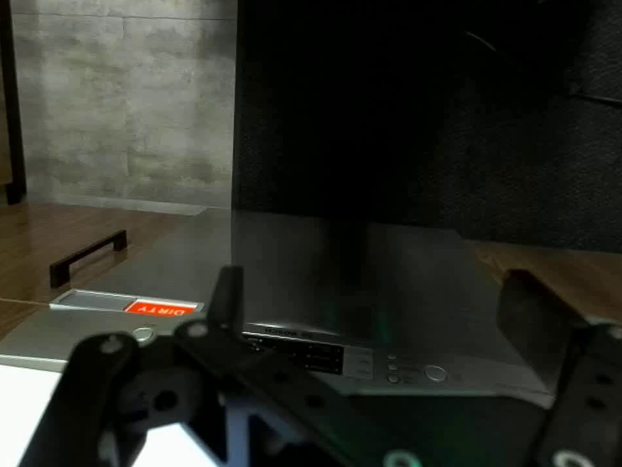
Query: Roughly how far is the dishwasher at x=278, y=260 from the round button at x=435, y=373 in the actual scene?
a. 21 centimetres b. 6 centimetres c. 37 centimetres d. 11 centimetres
Result: c
Query: what depth is the dishwasher at x=278, y=260 at
a. 152 centimetres b. 293 centimetres c. 567 centimetres d. 78 centimetres
Result: d
Query: If I'm looking through this camera, how far away is the round button at x=435, y=373?
a. 77 centimetres b. 28 centimetres c. 46 centimetres
Result: c
